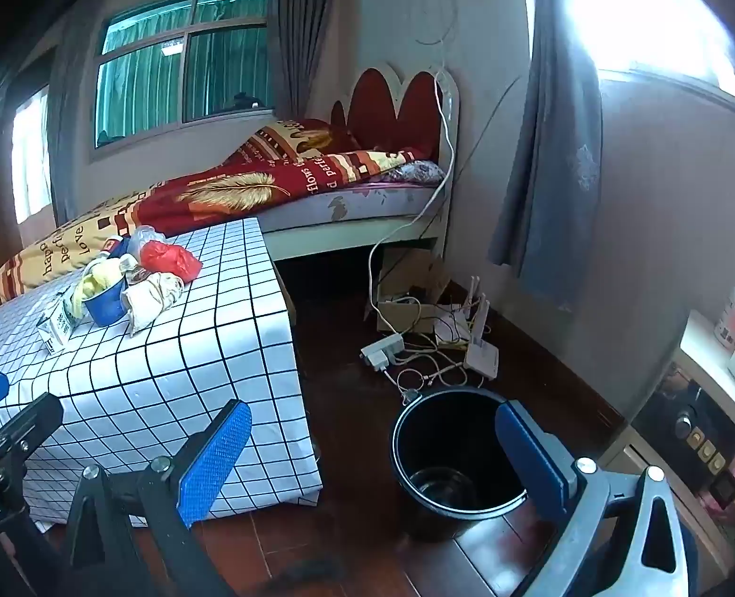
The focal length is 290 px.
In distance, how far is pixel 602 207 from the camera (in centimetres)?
53.1

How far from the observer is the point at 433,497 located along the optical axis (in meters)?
0.477

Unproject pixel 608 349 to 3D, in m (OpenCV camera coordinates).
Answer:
(0.655, 0.126, 0.578)

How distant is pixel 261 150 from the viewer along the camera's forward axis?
1.475m

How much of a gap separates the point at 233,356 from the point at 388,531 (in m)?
0.453

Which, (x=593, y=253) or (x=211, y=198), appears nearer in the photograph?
(x=593, y=253)

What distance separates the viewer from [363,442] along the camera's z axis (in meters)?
0.623

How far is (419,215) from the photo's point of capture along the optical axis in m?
1.023

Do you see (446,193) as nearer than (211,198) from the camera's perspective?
No

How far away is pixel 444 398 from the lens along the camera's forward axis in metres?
0.463

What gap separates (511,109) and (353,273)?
38.39 inches

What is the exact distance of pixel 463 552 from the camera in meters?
0.375

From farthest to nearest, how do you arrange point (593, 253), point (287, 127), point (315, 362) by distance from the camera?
point (287, 127)
point (315, 362)
point (593, 253)

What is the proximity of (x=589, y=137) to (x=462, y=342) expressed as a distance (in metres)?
0.708

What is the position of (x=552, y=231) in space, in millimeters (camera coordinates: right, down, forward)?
(412, -158, 542)

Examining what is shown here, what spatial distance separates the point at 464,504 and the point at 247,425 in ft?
1.859

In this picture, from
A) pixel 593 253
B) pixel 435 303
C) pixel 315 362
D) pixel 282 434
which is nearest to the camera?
pixel 282 434

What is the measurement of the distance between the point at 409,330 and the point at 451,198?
0.551 metres

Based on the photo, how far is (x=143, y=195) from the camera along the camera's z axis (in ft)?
2.764

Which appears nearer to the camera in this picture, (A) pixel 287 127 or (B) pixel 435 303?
(B) pixel 435 303

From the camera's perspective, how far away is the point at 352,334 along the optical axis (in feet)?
3.243

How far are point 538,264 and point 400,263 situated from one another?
1.993 ft

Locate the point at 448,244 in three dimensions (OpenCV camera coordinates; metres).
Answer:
(0.332, -0.224, 1.147)
